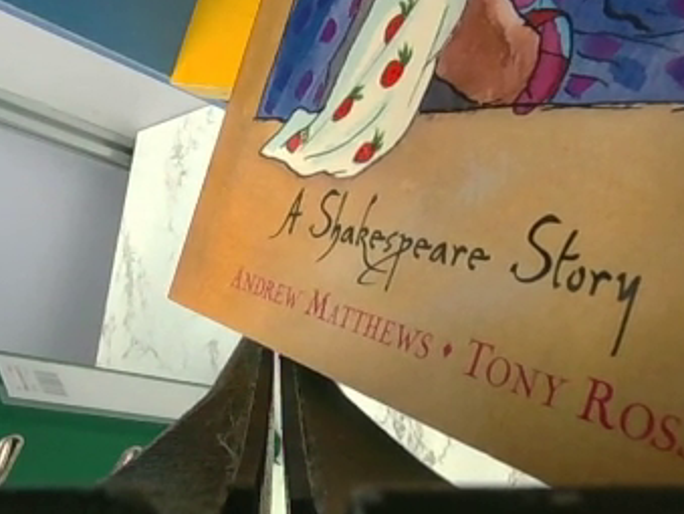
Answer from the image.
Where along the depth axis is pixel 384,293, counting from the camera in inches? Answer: about 4 in
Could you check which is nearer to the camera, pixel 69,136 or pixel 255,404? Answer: pixel 255,404
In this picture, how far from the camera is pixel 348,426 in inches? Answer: about 4 in
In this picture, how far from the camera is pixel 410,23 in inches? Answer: about 5 in
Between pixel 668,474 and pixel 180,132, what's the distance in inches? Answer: about 29 in
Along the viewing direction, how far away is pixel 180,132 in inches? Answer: about 30 in
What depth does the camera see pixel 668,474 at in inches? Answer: about 3 in
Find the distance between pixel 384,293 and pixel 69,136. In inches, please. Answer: about 31 in
